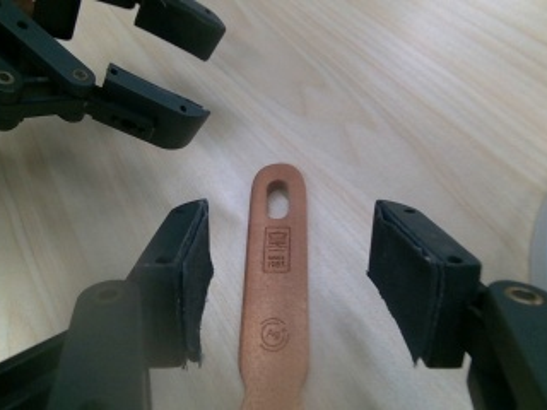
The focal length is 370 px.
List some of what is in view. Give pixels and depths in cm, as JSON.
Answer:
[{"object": "spatula", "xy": [276, 282], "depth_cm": 14.3}]

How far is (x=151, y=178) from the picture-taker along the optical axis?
18.2 centimetres

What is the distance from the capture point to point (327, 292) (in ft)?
0.483

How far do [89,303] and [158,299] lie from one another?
0.012 metres

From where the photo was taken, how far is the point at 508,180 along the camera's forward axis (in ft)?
0.545

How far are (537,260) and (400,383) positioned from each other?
2.75 inches

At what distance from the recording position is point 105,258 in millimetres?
161

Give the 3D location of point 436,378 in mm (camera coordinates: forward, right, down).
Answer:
(130, 56, 60)

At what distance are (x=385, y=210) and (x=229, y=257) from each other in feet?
0.273

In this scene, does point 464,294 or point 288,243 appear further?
point 288,243

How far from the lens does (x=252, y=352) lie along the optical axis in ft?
0.429

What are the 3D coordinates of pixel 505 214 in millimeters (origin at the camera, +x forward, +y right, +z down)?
(158, 96, 4)

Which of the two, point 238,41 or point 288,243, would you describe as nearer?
point 288,243

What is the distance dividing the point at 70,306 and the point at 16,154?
102mm

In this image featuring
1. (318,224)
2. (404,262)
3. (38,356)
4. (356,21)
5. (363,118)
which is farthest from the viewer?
(356,21)

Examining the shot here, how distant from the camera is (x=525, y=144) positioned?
175 millimetres

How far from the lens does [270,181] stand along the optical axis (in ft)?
0.550

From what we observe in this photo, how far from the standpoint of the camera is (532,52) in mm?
204
